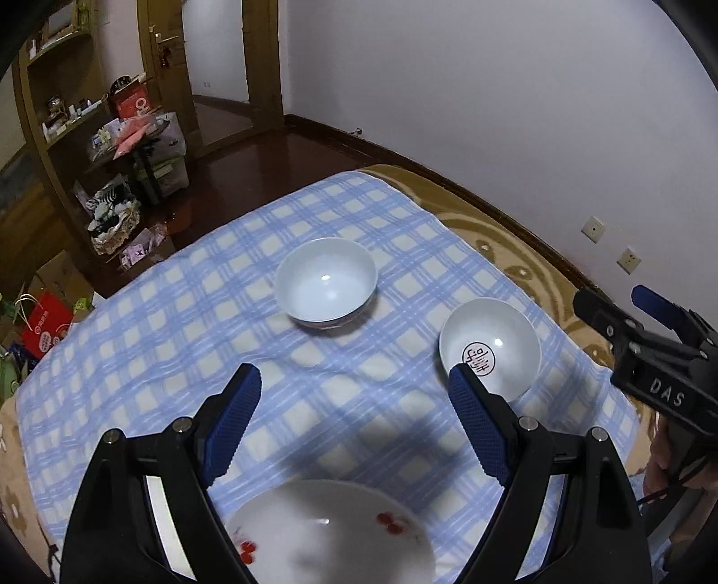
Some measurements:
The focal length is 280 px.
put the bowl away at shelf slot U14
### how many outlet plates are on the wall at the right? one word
two

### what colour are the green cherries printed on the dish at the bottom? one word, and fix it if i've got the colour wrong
red

### Estimate the distance from the camera to the blue checked cloth at pixel (x=188, y=323). Use a full sentence.
The depth of the blue checked cloth at pixel (x=188, y=323) is 12.1 inches.

### Report the point-to-point distance between the surface at (x=492, y=375) and the blue checked cloth at pixel (x=188, y=323). Use a full sentence.
The straight-line distance between the surface at (x=492, y=375) and the blue checked cloth at pixel (x=188, y=323) is 14.5 inches.

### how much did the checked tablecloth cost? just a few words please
can't tell from the photo

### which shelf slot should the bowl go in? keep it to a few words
shelf slot U14

